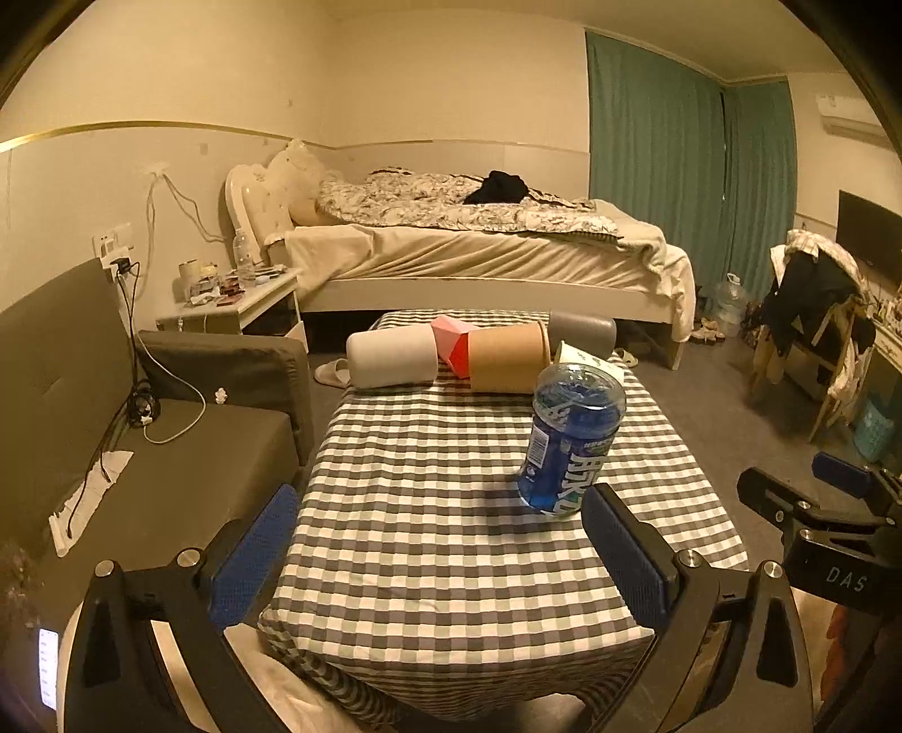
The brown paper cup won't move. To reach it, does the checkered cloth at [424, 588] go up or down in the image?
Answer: up
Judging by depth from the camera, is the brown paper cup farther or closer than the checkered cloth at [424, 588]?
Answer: farther
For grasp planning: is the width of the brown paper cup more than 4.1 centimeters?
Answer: Yep
